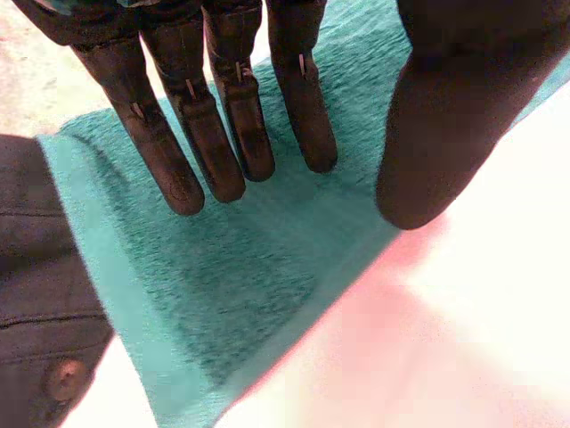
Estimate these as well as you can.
### What depth would a depth sensor at the camera report for the spot at (251, 153)?
6 in

### Depth of the spot at (17, 133) from the viewer?
18 in

### Estimate, in the real 3D scene, the distance from the spot at (122, 280) to the spot at (62, 74).
18 in

### Give an estimate of the distance between the spot at (81, 310) and the spot at (17, 133).
17 in

### Quick one: depth of the spot at (122, 280)?
6 in

